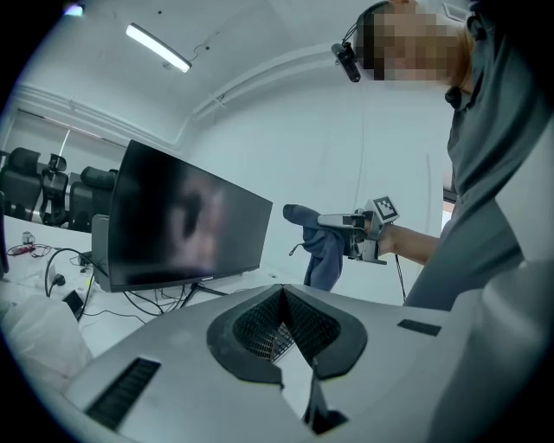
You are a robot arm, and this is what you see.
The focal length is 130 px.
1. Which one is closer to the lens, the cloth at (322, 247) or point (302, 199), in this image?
cloth at (322, 247)
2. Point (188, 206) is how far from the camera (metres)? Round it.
0.33
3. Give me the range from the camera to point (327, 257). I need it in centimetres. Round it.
28
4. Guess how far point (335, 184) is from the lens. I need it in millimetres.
912
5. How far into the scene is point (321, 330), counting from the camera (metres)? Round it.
0.06
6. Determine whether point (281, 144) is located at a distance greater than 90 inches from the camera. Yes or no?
no
